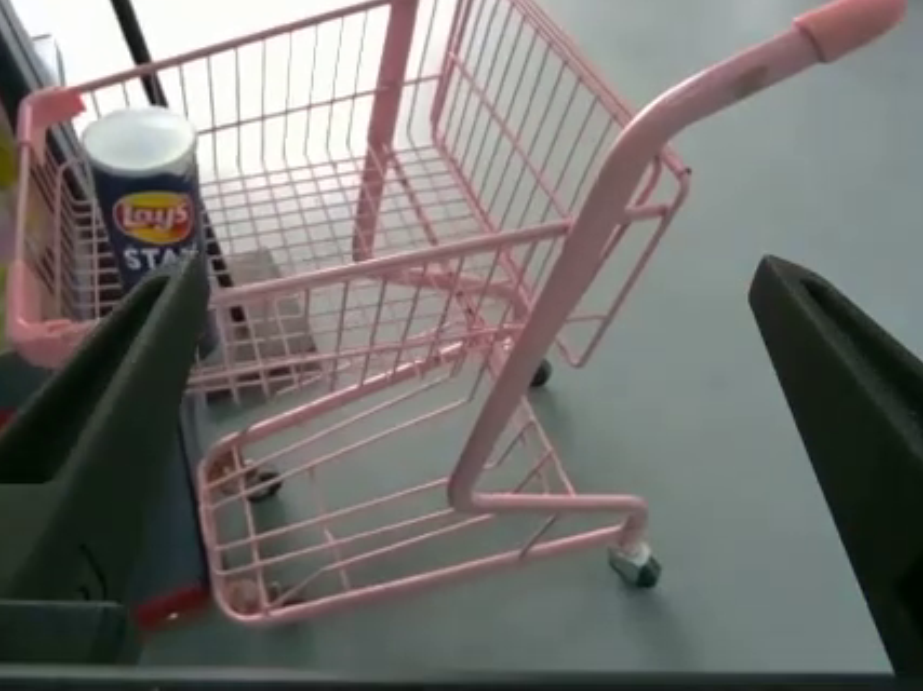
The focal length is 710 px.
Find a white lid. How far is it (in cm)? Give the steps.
Pixel: (137, 141)
Edge pixels: (83, 146), (195, 137)
Size in pixels = √((195 − 83)² + (146 − 137)²) = 112 px
Actual size ≈ 6.6 cm
Depth = focal length × actual size ÷ size in pixels = 710 × 6.6 ÷ 112 = 41.8 cm
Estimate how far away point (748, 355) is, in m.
1.315
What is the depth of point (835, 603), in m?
1.036
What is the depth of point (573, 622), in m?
1.033
